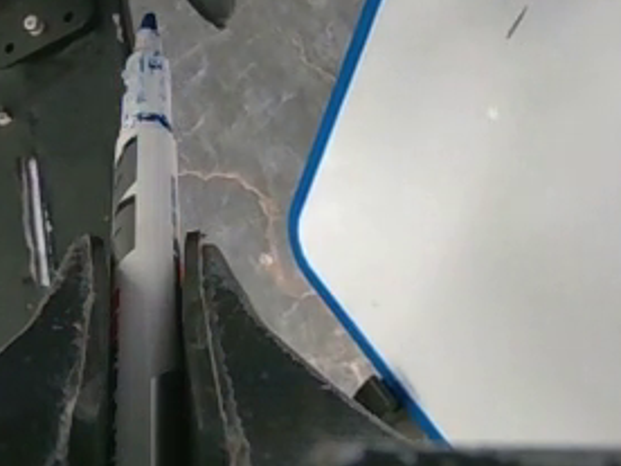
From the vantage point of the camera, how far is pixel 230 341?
0.101 metres

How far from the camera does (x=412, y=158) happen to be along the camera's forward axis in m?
0.321

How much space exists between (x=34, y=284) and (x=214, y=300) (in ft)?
1.224

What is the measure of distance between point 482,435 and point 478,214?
0.076 m

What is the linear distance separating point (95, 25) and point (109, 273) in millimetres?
399

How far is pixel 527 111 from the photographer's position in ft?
0.919

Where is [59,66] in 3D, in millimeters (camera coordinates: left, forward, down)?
(134, 500, -88)

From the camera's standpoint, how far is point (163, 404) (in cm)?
9.4

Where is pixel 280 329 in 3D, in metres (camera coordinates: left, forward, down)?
(0.014, 0.411, 0.040)

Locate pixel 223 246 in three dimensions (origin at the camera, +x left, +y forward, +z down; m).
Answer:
(0.040, 0.433, 0.006)

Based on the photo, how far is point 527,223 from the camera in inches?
11.48

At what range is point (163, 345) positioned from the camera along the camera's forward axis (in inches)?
4.04

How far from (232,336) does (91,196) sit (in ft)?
1.247

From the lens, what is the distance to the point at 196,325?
0.106 metres

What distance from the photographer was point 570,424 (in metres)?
0.300

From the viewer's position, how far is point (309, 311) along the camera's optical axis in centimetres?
40.8
